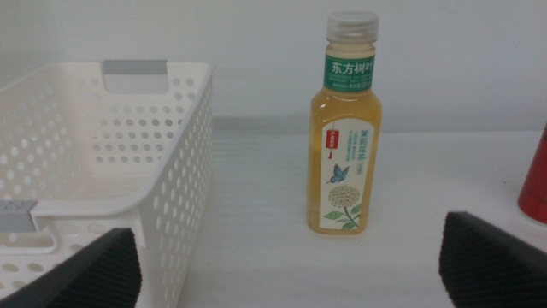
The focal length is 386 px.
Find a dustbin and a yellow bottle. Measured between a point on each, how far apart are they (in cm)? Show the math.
Dustbin: at (112, 179), depth ≈ 47.1 cm
Yellow bottle: at (344, 128), depth ≈ 31.6 cm
Offset in the image plane ≈ 26.0 cm
Depth offset = 47.1 - 31.6 = 15.5 cm
Distance = √(offset in the image plane² + depth offset²) = √(26.0² + 15.5²) = 30.3 cm
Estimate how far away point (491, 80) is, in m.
0.59
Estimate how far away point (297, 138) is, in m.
0.59
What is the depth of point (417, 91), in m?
0.60
